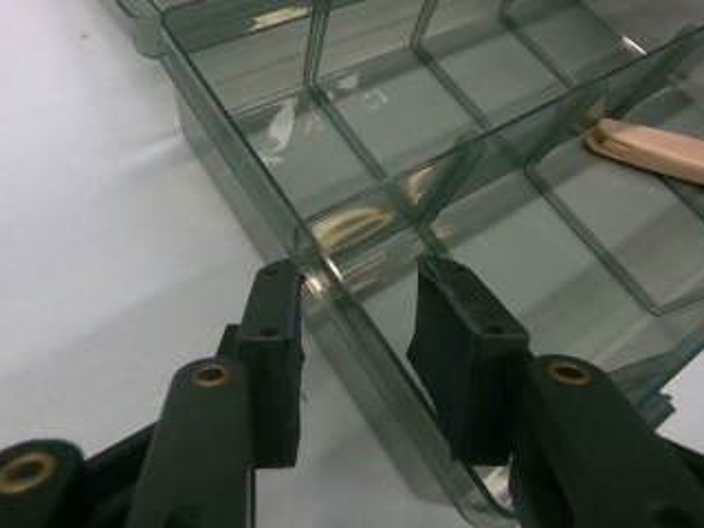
- the surface at x=38, y=282 depth value: 118mm.
- straight-line distance the surface at x=38, y=282 to the surface at x=260, y=366: 85mm.
- the surface at x=260, y=366 range from camera: 68mm.
- front-most of the surface at x=47, y=284, the surface at x=445, y=40: The surface at x=47, y=284.
